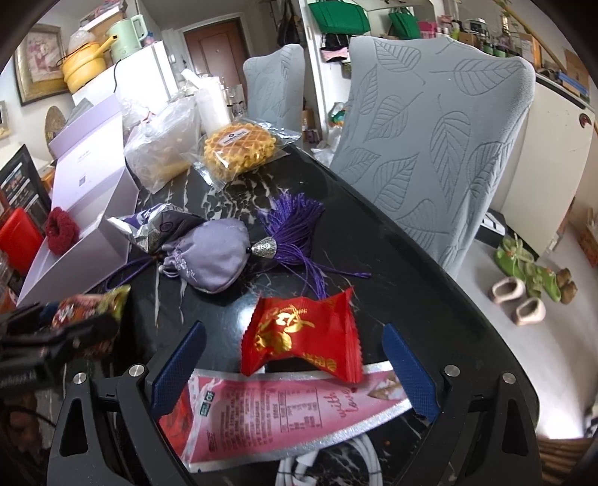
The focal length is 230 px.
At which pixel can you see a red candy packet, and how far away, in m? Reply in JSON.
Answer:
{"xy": [302, 337], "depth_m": 0.099}

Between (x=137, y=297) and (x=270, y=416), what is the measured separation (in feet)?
0.546

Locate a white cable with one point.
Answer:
(329, 463)

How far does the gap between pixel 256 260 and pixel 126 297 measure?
0.131 meters

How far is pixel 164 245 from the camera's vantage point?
0.172 meters

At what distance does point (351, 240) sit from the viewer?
7.12 inches

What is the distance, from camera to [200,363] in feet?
0.430

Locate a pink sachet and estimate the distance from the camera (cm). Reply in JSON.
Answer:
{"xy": [276, 414], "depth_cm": 9.4}

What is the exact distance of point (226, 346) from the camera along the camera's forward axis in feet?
0.451

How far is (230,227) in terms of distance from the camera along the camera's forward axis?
0.170m

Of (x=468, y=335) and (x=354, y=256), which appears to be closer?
(x=468, y=335)

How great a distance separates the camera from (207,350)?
0.137 metres

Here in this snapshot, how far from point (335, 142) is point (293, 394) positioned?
1.873 m

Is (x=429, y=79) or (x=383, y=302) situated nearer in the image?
(x=383, y=302)

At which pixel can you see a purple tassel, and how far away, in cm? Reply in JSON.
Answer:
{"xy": [295, 223], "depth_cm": 19.0}

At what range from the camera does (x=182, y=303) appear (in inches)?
6.56

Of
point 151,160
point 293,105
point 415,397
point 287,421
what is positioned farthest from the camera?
point 293,105

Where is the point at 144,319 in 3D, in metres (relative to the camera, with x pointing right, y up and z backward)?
(-0.128, -0.054, -0.161)

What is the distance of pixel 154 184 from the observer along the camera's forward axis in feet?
1.068

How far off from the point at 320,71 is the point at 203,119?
5.787 ft

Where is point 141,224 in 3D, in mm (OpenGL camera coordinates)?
(-149, 31, -189)
